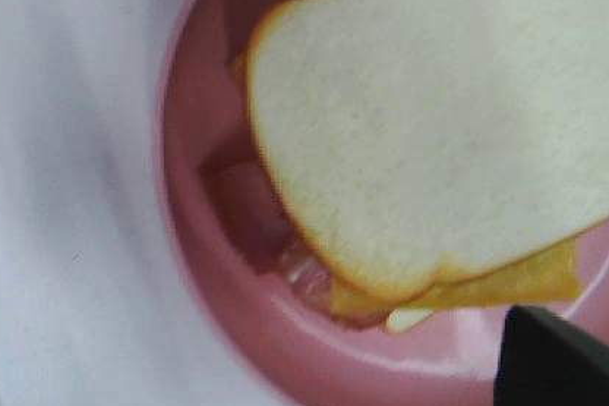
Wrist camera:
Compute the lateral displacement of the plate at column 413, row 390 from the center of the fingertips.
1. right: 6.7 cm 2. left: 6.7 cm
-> 1.
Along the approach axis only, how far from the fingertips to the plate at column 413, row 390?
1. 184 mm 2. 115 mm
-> 2.
